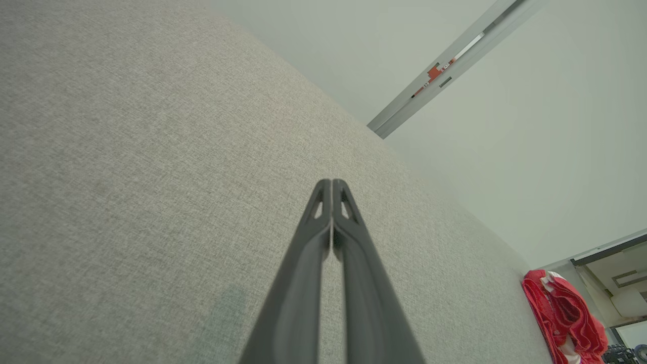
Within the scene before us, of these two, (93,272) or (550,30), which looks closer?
(93,272)

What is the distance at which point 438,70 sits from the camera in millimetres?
637

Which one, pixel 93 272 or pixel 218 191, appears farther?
pixel 218 191

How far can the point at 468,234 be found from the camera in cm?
43.2

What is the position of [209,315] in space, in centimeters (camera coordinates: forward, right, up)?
(14.4, -6.7, -8.4)

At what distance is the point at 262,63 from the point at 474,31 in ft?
1.747

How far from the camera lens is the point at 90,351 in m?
0.109

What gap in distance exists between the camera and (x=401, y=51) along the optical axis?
623mm

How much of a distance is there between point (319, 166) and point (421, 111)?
21.68 inches

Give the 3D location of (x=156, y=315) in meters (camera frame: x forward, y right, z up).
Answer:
(0.130, -0.090, -0.077)

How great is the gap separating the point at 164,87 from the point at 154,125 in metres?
0.047

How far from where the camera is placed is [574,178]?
75.2 cm

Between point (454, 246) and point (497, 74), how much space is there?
1.661ft

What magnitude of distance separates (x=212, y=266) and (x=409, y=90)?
2.212 ft

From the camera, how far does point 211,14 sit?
0.341 m

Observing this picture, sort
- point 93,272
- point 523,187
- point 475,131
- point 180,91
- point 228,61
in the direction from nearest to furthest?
point 93,272 < point 180,91 < point 228,61 < point 475,131 < point 523,187

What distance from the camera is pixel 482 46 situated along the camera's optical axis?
1.928ft

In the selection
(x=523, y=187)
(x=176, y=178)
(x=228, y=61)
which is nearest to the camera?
(x=176, y=178)

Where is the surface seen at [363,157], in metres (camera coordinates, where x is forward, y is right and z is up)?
(0.349, 0.057, 0.023)

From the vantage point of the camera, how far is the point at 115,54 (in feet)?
0.664

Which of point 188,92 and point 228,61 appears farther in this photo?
point 228,61

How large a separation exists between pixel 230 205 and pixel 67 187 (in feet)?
0.303

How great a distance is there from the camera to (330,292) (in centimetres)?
19.5
